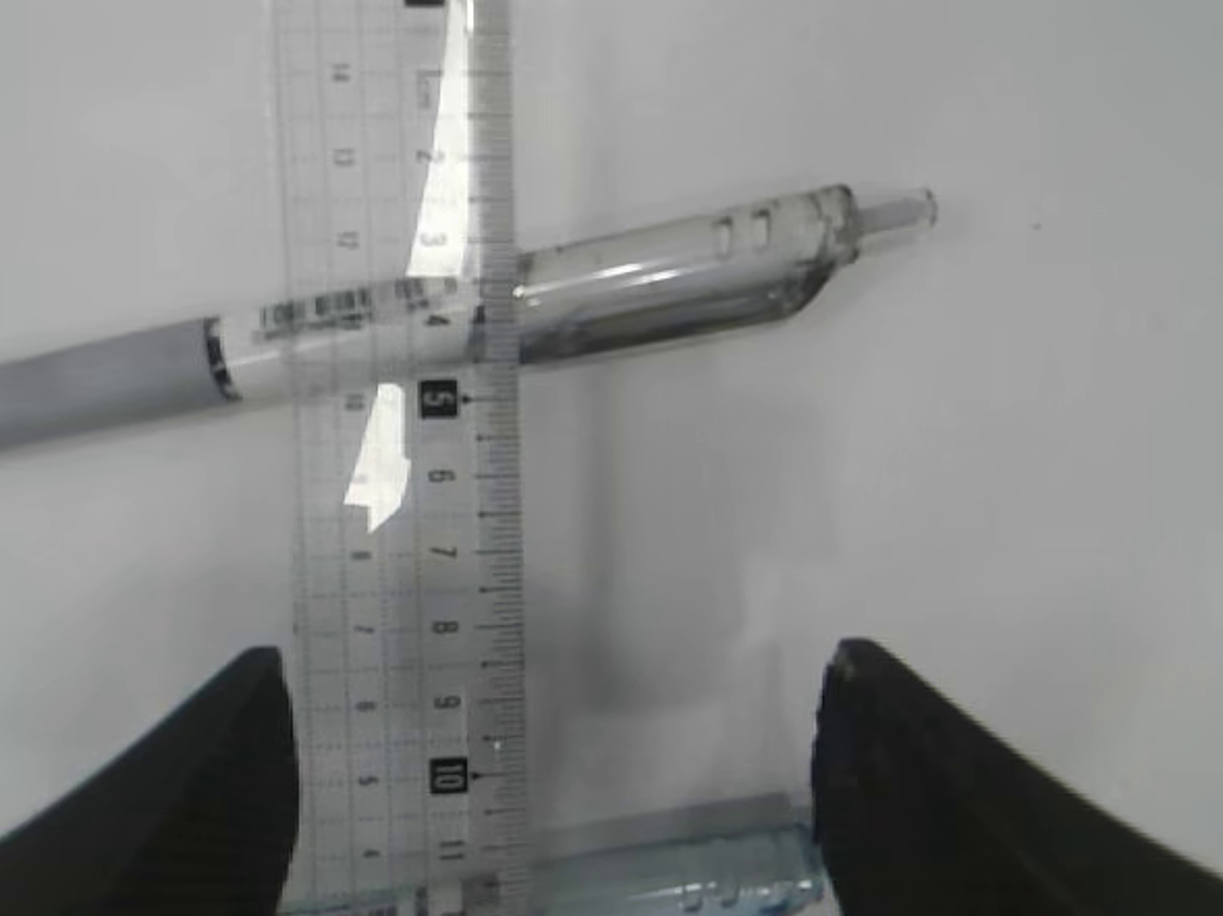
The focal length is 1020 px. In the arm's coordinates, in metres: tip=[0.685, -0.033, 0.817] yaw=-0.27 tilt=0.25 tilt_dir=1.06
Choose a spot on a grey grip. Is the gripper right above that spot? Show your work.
Grey grip: pixel (77, 391)
Spot straight below the gripper: (538, 606)
Gap right in the image ~ -0.059 m
Gap up in the image ~ 0.032 m
Image right, in the arm's axes = (cos(yaw), sin(yaw)) = (cos(-0.27), sin(-0.27)) = (0.964, -0.267)
Image up, in the arm's axes = (-sin(yaw), cos(yaw)) = (0.267, 0.964)
Move = gap right * image right + gap up * image up = -0.059 * (0.964, -0.267) + 0.032 * (0.267, 0.964) = (-0.048, 0.047) m
New position = tip + move = (0.685, -0.033) + (-0.048, 0.047) = (0.637, 0.014) m
Distance to move = sqrt((-0.048)**2 + 0.047**2) = 0.067 m
Lined up (within 0.02 m)? 0.067 >= 0.02, so no
